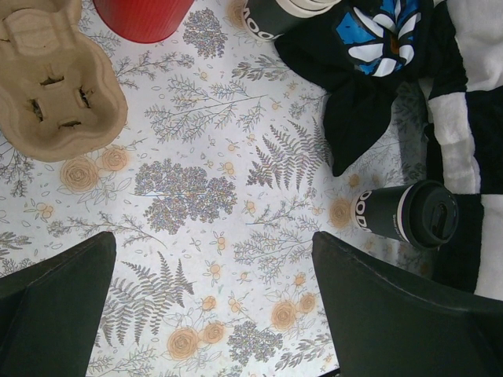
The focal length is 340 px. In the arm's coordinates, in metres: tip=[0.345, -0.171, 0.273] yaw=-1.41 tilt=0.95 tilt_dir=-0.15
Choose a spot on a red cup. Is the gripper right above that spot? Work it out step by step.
Red cup: at (145, 20)
Spot straight below the gripper: (127, 211)
Gap right in the image ≈ 0.008 m
Gap up in the image ≈ 0.197 m
Image right, in the arm's axes = (cos(yaw), sin(yaw)) = (cos(-1.41), sin(-1.41)) = (0.160, -0.987)
Image up, in the arm's axes = (-sin(yaw), cos(yaw)) = (0.987, 0.160)
Move = gap right × image right + gap up × image up = 0.008 × (0.160, -0.987) + 0.197 × (0.987, 0.160) = (0.196, 0.024) m
New position = tip + move = (0.345, -0.171) + (0.196, 0.024) = (0.541, -0.147) m
Distance to move = √(0.196² + 0.024²) = 0.197 m
Lined up (within 0.02 m)? 0.197 ≥ 0.02, so no
